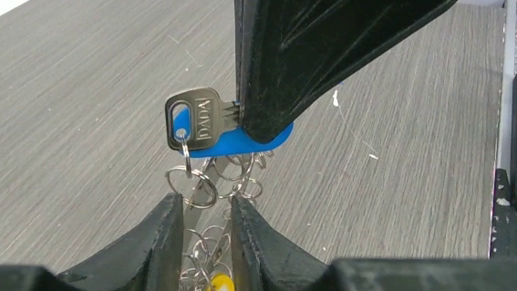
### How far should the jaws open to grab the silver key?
That'd be about 2.6 cm.

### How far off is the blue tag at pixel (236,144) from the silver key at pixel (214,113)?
1.6 cm

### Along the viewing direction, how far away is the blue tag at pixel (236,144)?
Maybe 15.0 cm.

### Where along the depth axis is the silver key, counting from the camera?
About 14.1 cm from the camera.

